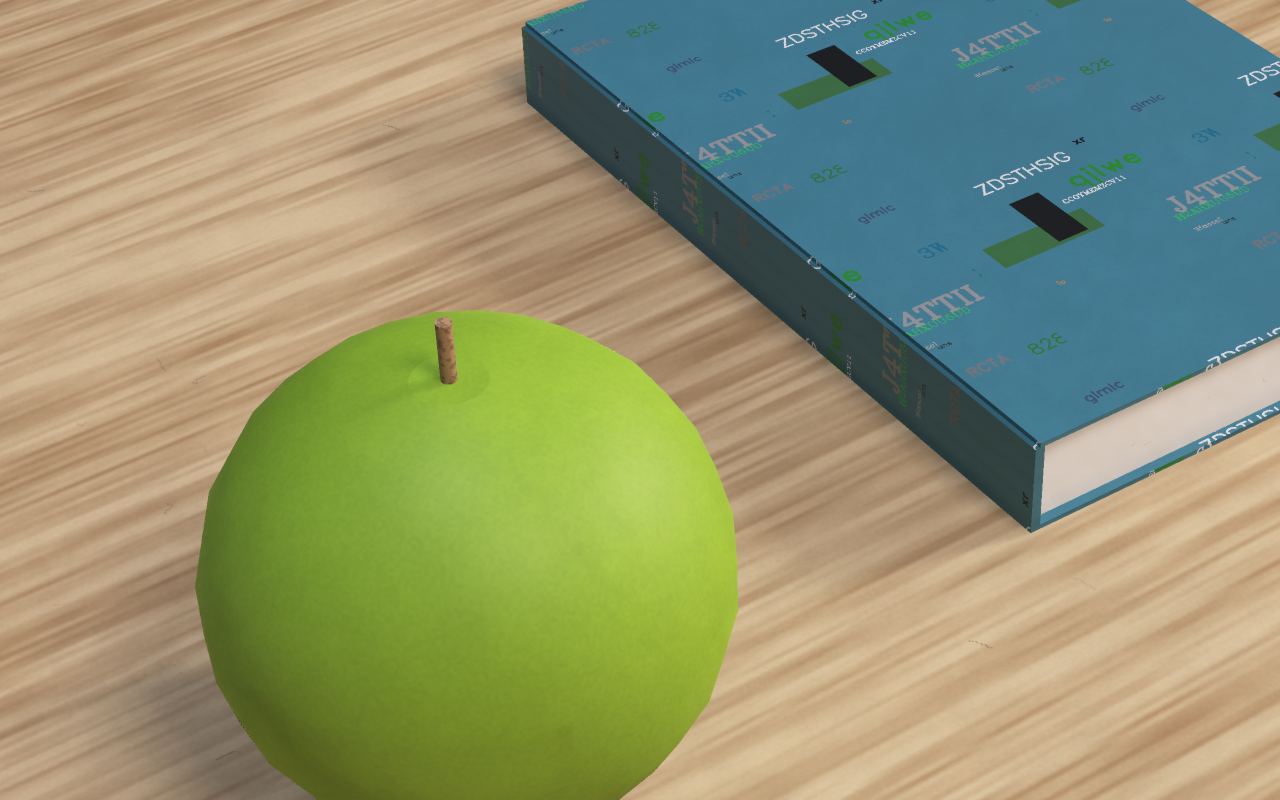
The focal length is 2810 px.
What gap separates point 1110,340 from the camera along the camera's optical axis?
1.623ft

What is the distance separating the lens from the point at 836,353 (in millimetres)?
522

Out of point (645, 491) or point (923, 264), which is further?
point (923, 264)

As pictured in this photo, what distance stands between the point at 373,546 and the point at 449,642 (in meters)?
0.017

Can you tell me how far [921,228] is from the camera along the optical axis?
52.4 centimetres

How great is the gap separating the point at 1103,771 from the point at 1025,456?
0.061 meters

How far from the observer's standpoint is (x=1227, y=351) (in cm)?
49.1

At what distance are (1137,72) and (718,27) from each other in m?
0.087

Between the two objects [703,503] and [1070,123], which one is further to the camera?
[1070,123]

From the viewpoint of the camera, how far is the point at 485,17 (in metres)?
0.628

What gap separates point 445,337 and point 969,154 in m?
0.177

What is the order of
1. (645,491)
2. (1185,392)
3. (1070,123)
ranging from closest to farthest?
(645,491), (1185,392), (1070,123)

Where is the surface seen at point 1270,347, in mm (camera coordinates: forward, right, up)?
(499, 112, 9)

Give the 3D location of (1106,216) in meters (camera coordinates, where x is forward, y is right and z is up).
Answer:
(0.524, 0.087, 0.034)

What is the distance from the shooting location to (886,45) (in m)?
0.575

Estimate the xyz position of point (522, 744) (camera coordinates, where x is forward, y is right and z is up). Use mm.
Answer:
(393, -16, -48)

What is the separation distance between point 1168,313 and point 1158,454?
0.025 m

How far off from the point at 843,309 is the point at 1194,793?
0.393ft

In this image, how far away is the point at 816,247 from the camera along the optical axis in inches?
20.48

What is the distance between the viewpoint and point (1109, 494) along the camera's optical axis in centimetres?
49.2

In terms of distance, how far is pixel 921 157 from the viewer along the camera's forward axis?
0.542 metres

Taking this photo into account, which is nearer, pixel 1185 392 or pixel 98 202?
pixel 1185 392

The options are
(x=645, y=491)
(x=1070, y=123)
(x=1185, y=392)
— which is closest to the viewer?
(x=645, y=491)
